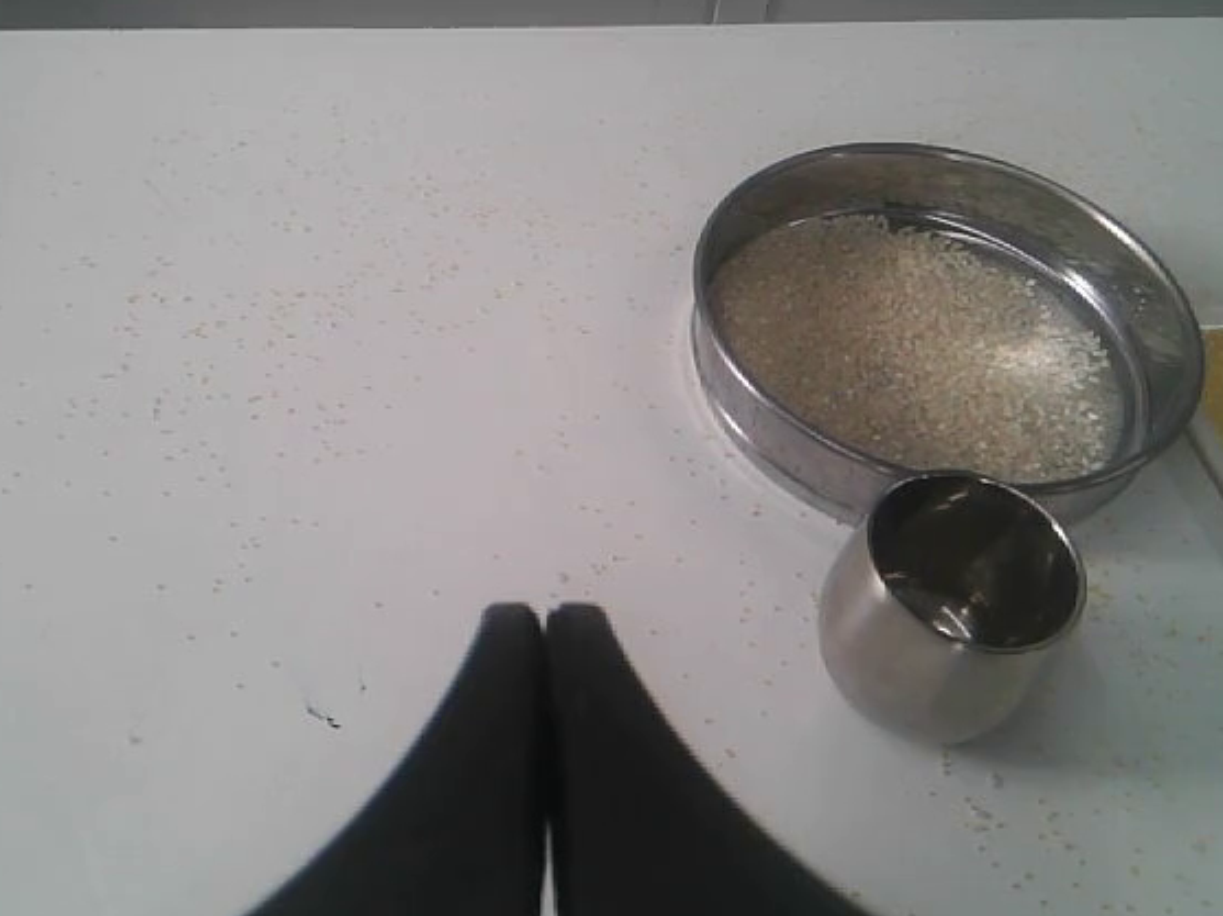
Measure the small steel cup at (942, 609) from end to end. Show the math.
True size ≈ 8.9 cm
Opposite edges: (868, 713), (1024, 495)
Size in pixels = √((1024 − 868)² + (713 − 495)²) = 268 px
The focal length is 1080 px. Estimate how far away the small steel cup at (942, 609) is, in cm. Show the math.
Distance from the camera = focal length × true size ÷ size in pixels = 1080 × 8.9 ÷ 268 = 35.9 cm
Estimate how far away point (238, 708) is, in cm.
37.6
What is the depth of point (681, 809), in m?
0.08
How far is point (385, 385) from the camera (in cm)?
47.6
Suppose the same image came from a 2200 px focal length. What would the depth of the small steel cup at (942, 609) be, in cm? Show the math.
Distance from the camera = focal length × true size ÷ size in pixels = 2200 × 8.9 ÷ 268 = 73.1 cm
